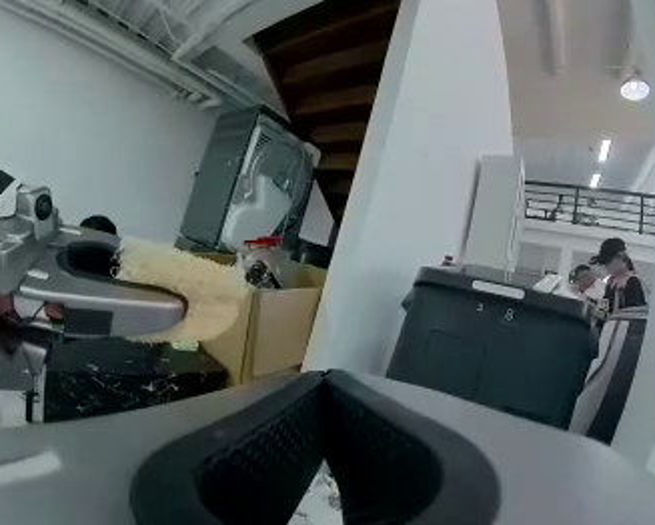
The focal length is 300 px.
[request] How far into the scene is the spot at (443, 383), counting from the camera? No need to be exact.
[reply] 0.8 m
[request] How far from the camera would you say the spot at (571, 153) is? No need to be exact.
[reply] 3.9 m
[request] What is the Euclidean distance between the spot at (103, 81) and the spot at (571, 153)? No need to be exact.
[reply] 6.4 m
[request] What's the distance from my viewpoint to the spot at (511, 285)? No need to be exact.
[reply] 0.7 m
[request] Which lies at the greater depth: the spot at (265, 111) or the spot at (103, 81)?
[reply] the spot at (103, 81)
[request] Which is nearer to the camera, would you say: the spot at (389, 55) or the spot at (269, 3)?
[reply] the spot at (389, 55)
